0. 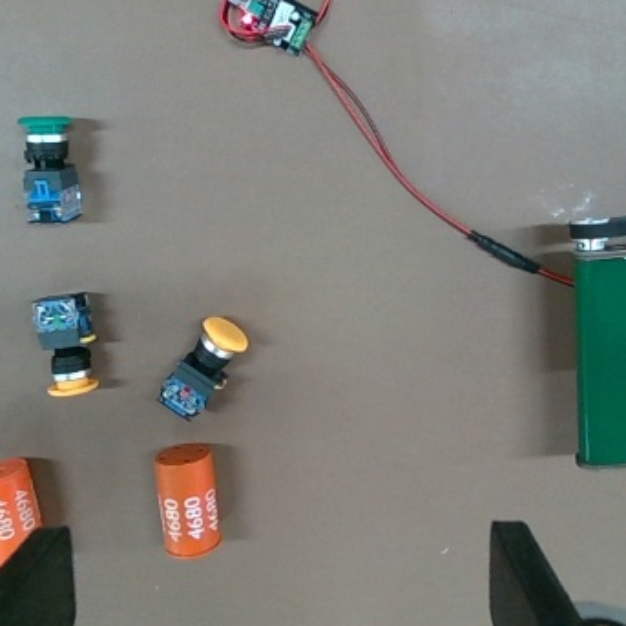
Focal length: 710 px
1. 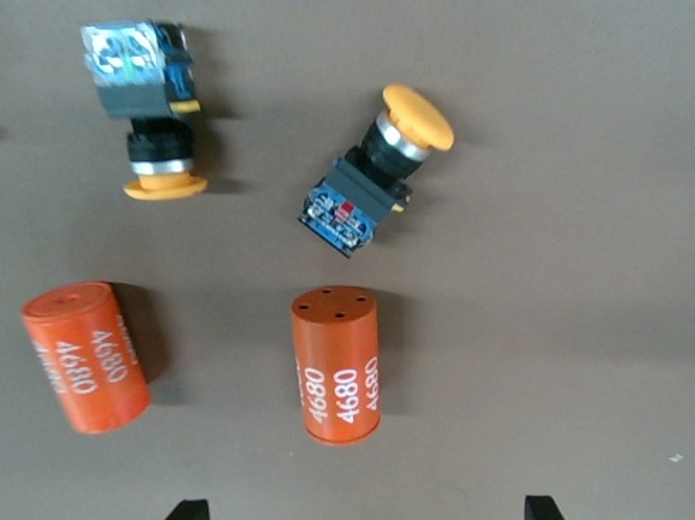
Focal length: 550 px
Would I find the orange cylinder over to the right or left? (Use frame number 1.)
left

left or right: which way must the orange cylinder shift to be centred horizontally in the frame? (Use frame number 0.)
right

